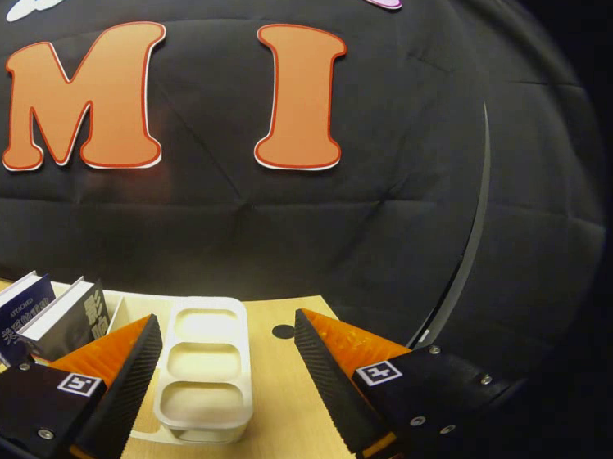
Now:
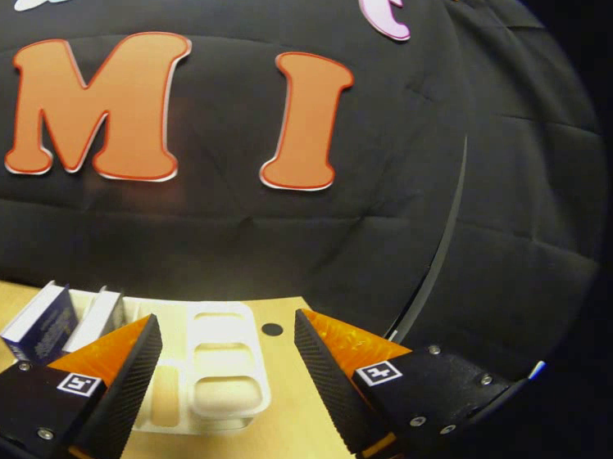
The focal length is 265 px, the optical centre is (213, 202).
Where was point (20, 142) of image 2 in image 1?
[14, 141]
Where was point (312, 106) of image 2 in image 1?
[304, 78]
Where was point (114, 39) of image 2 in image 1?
[94, 35]
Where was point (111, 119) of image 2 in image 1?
[93, 109]
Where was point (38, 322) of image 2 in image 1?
[4, 308]
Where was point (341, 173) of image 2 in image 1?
[348, 149]
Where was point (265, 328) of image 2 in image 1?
[276, 328]
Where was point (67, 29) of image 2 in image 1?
[53, 32]
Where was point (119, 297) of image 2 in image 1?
[93, 288]
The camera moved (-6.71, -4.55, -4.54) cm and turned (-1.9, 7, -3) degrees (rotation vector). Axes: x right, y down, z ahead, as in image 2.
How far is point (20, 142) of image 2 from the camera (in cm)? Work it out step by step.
In image 1: (14, 141)
Lens distortion: too large to triangulate
Estimated depth ≈ 40.2 cm
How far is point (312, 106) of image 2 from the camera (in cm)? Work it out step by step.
In image 1: (304, 78)
Lens distortion: too large to triangulate
Estimated depth ≈ 45.3 cm
